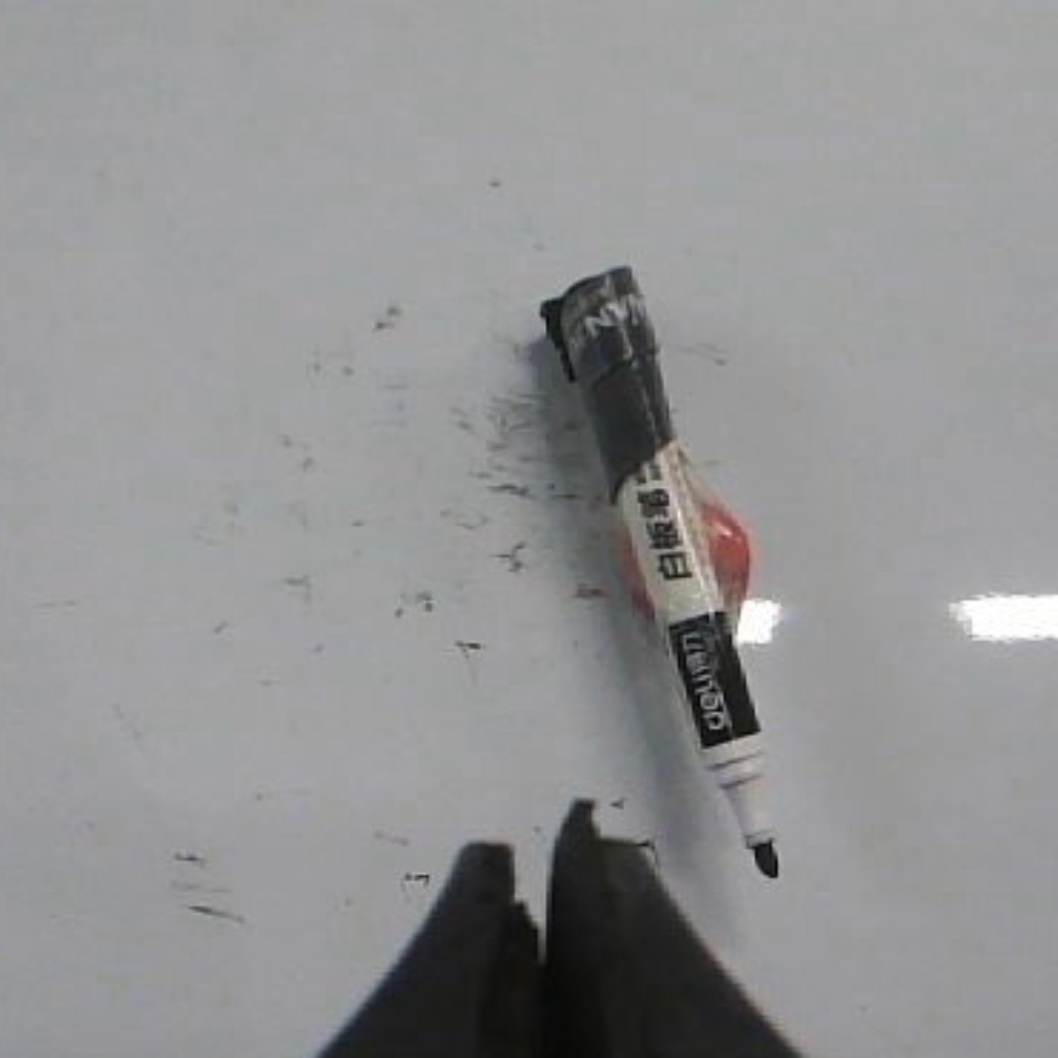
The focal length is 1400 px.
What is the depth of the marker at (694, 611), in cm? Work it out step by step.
Physical size ≈ 13.6 cm
Opposite edges: (585, 282), (777, 860)
Size in pixels = √((777 − 585)² + (860 − 282)²) = 609 px
Distance = focal length × physical size ÷ size in pixels = 1400 × 13.6 ÷ 609 = 31.3 cm
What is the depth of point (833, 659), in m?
0.330
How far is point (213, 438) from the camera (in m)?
0.336
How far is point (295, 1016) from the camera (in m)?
0.324
